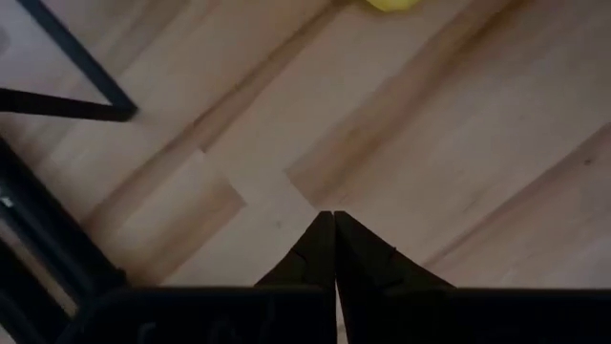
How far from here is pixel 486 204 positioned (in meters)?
0.165

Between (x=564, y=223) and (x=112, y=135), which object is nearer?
(x=564, y=223)

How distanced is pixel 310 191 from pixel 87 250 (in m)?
0.148

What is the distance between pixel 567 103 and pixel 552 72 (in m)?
0.018

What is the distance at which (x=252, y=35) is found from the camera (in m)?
0.170

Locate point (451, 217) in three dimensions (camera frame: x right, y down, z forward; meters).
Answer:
(0.078, 0.023, 0.168)

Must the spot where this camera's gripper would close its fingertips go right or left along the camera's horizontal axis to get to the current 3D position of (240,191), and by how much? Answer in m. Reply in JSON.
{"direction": "left", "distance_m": 0.050}

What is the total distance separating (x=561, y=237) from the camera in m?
0.162

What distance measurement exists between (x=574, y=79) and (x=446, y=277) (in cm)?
12.0

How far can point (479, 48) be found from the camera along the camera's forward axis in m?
0.156

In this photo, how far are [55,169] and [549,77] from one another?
0.952ft

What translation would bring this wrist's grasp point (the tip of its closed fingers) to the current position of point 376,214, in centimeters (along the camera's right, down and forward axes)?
(2.9, 0.3, 6.4)

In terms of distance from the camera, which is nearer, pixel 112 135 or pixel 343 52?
pixel 343 52

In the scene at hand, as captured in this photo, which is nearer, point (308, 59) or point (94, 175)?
point (308, 59)

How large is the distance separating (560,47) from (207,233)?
0.214 meters

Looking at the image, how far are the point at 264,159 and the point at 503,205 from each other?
0.435ft

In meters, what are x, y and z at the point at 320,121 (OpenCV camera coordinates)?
(0.007, -0.030, 0.171)

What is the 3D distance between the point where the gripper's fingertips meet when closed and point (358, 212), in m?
0.068

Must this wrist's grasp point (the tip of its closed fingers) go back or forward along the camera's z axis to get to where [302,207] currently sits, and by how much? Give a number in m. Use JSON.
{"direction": "forward", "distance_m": 0.069}

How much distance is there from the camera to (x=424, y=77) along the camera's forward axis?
162mm

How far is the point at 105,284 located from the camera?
188 mm

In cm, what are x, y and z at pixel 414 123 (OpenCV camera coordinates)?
(5.7, -2.8, 16.5)

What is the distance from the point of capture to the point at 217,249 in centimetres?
18.9

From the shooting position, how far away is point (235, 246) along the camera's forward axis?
18.7 cm

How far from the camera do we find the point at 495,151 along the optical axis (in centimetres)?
16.1
